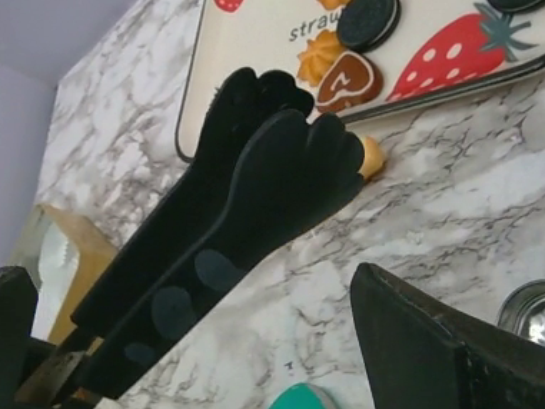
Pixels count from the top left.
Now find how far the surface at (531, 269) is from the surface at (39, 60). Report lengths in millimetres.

826 millimetres

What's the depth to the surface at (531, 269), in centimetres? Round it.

28 centimetres

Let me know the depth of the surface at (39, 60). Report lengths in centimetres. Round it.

88 centimetres

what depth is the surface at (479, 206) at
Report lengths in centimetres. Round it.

31 centimetres

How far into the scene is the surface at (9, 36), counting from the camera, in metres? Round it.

0.82 metres

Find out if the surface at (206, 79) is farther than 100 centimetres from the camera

no

